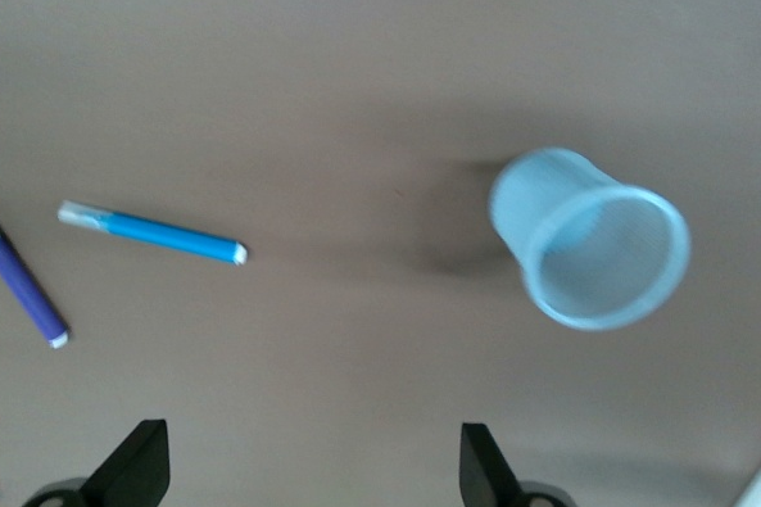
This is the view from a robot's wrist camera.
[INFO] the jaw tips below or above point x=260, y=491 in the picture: above
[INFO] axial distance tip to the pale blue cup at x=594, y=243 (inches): 8
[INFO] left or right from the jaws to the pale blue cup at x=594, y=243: right
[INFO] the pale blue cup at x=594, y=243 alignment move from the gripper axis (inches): right 7 and up 2
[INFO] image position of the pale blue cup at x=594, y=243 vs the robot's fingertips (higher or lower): higher
